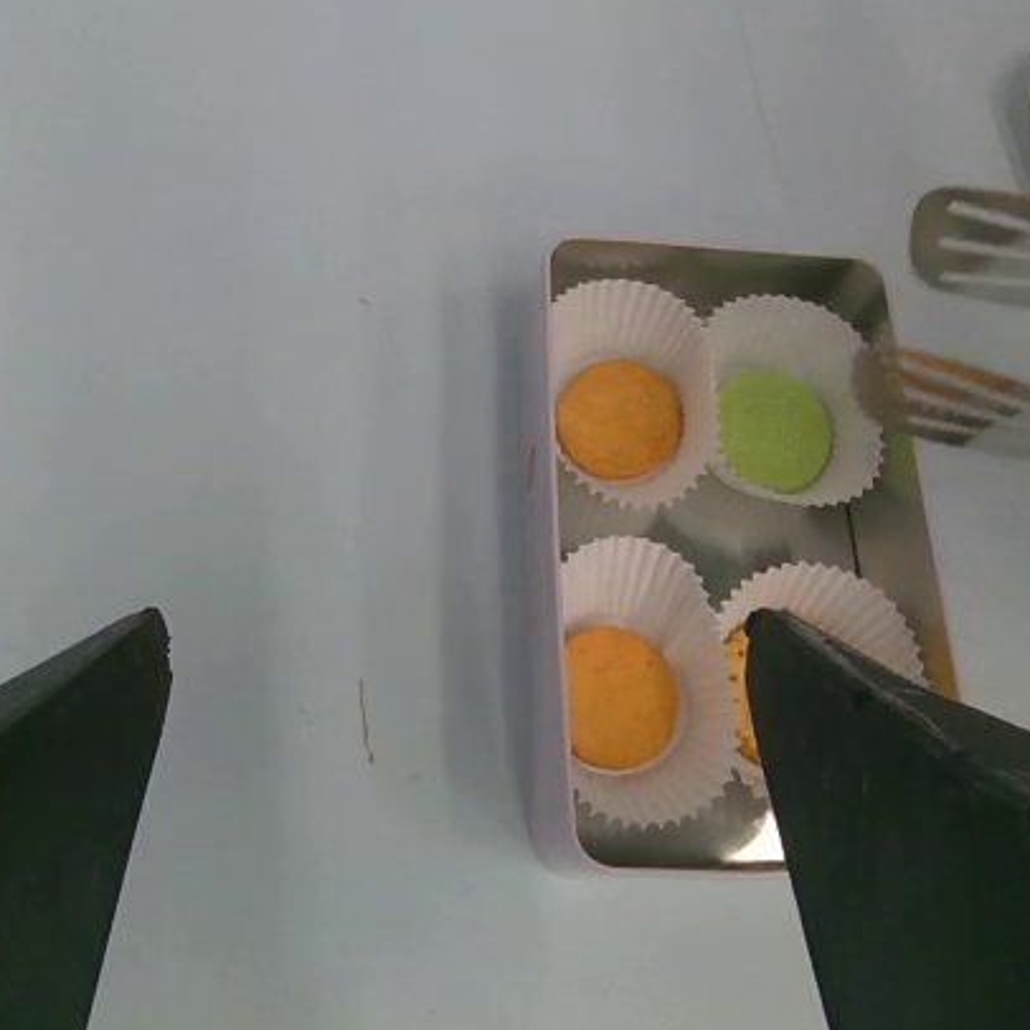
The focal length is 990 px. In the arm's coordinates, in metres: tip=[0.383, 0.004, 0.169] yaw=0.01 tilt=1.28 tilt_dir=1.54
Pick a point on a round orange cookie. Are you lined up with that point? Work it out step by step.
Round orange cookie: pixel (622, 686)
Spot straight below the gripper: (404, 787)
Gap right in the picture ≈ 0.066 m
Gap up in the picture ≈ 0.029 m
Picture right, in the arm's axes = (cos(yaw), sin(yaw)) = (cos(0.01), sin(0.01)) = (1.000, 0.010)
Picture up, in the arm's axes = (-sin(yaw), cos(yaw)) = (-0.010, 1.000)
Move = gap right × picture right + gap up × picture up = 0.066 × (1.000, 0.010) + 0.029 × (-0.010, 1.000) = (0.066, 0.030) m
New position = tip + move = (0.383, 0.004) + (0.066, 0.030) = (0.449, 0.034) m
Length of the move = √(0.066² + 0.030²) = 0.072 m
Lined up (within 0.02 m)? 0.072 ≥ 0.02, so no
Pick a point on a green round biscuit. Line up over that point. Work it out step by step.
Green round biscuit: pixel (775, 419)
Spot straight below the gripper: (404, 787)
Gap right in the picture ≈ 0.124 m
Gap up in the picture ≈ 0.121 m
Picture right, in the arm's axes = (cos(yaw), sin(yaw)) = (cos(0.01), sin(0.01)) = (1.000, 0.010)
Picture up, in the arm's axes = (-sin(yaw), cos(yaw)) = (-0.010, 1.000)
Move = gap right × picture right + gap up × picture up = 0.124 × (1.000, 0.010) + 0.121 × (-0.010, 1.000) = (0.123, 0.122) m
New position = tip + move = (0.383, 0.004) + (0.123, 0.122) = (0.506, 0.126) m
Length of the move = √(0.123² + 0.122²) = 0.173 m
Lined up before moving (within 0.02 m)? 0.173 ≥ 0.02, so no
